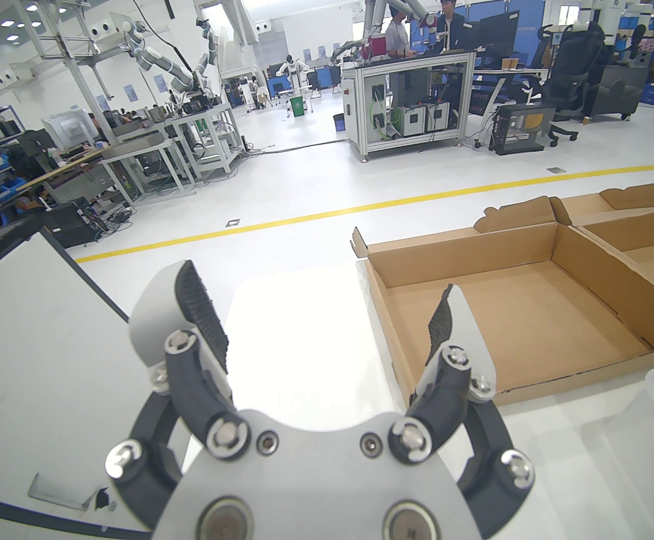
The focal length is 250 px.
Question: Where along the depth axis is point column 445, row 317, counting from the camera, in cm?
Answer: Point column 445, row 317 appears at a camera distance of 10.3 cm.

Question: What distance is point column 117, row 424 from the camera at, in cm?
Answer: Looking through the camera, point column 117, row 424 is about 43.9 cm away.

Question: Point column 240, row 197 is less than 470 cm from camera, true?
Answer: Yes.

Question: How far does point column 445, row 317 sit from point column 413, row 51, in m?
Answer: The actual distance between point column 413, row 51 and point column 445, row 317 is close to 3.690 m.

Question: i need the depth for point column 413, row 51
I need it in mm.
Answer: From the viewpoint of this photo, point column 413, row 51 is 2602 mm away.

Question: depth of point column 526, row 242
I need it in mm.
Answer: The distance from the camera to point column 526, row 242 is 379 mm.

